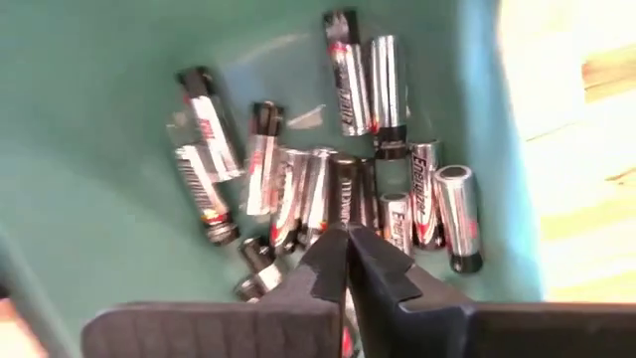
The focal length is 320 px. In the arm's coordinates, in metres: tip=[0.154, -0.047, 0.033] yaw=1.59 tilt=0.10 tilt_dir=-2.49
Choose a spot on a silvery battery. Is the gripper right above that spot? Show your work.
Silvery battery: pixel (394, 202)
Where the gripper would land: (348, 207)
Gap right in the picture ≈ 0.020 m
Gap up in the picture ≈ 0.002 m
Picture right, in the arm's axes = (cos(yaw), sin(yaw)) = (cos(1.59), sin(1.59)) = (-0.019, 1.000)
Picture up, in the arm's axes = (-sin(yaw), cos(yaw)) = (-1.000, -0.019)
Move = gap right × picture right + gap up × picture up = 0.020 × (-0.019, 1.000) + 0.002 × (-1.000, -0.019) = (-0.002, 0.020) m
New position = tip + move = (0.154, -0.047) + (-0.002, 0.020) = (0.152, -0.027) m
Length of the move = √((-0.002)² + 0.020²) = 0.02010 m
Lined up (within 0.02 m)? 0.02010 ≥ 0.02, so no
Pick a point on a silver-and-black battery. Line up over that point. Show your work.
Silver-and-black battery: pixel (339, 20)
Where the gripper would land: (348, 207)
Gap right in the picture ≈ -0.005 m
Gap up in the picture ≈ 0.075 m
Picture right, in the arm's axes = (cos(yaw), sin(yaw)) = (cos(1.59), sin(1.59)) = (-0.019, 1.000)
Picture up, in the arm's axes = (-sin(yaw), cos(yaw)) = (-1.000, -0.019)
Move = gap right × picture right + gap up × picture up = -0.005 × (-0.019, 1.000) + 0.075 × (-1.000, -0.019) = (-0.075, -0.006) m
New position = tip + move = (0.154, -0.047) + (-0.075, -0.006) = (0.079, -0.053) m
Length of the move = √((-0.075)² + (-0.006)²) = 0.075 m
Lined up already (within 0.02 m)? 0.075 ≥ 0.02, so no
